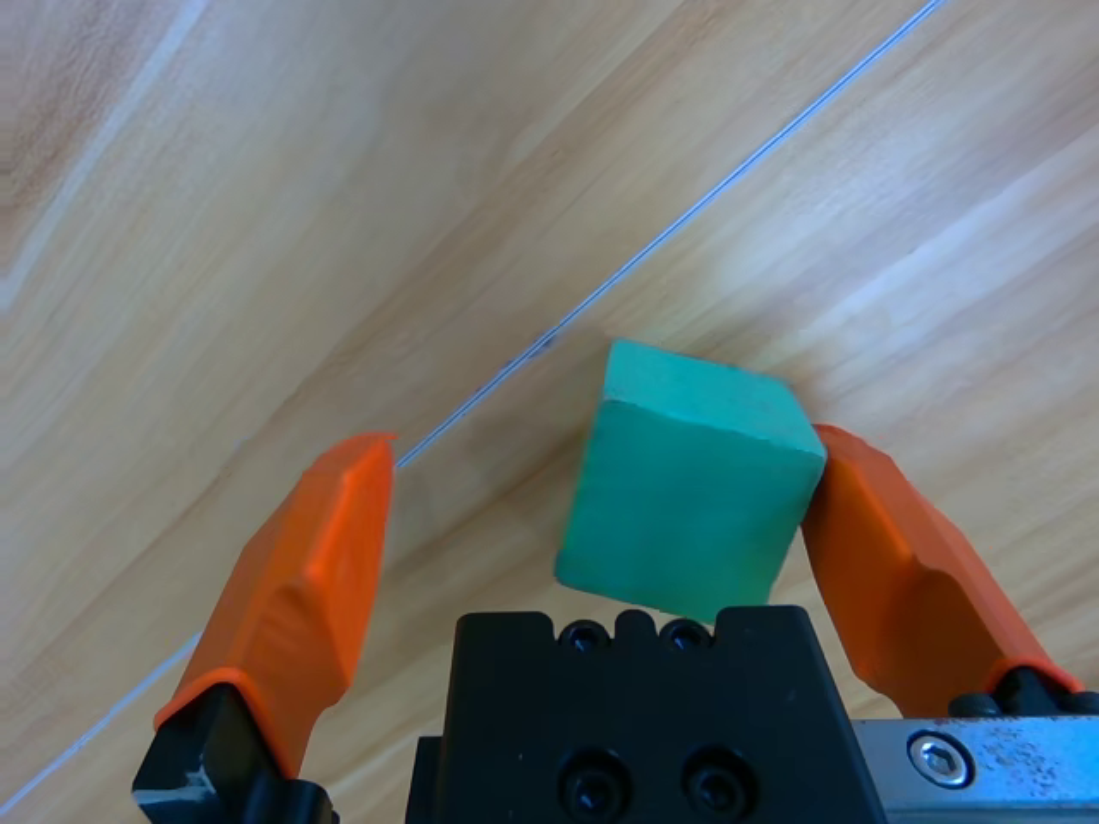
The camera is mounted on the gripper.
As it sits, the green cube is 45 mm tall.
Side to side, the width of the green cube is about 39 mm.
